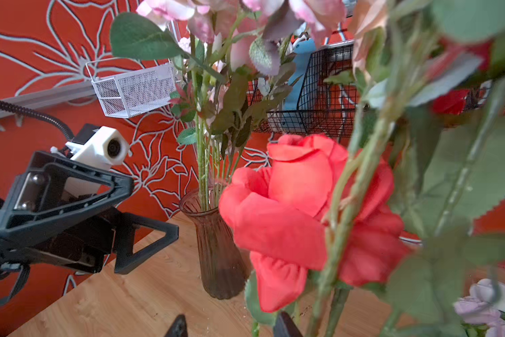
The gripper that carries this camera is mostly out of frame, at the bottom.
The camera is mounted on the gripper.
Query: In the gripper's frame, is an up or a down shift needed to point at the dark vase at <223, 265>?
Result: Down.
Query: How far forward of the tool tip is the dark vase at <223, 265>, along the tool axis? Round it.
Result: 11 in.
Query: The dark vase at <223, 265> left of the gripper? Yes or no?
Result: Yes.
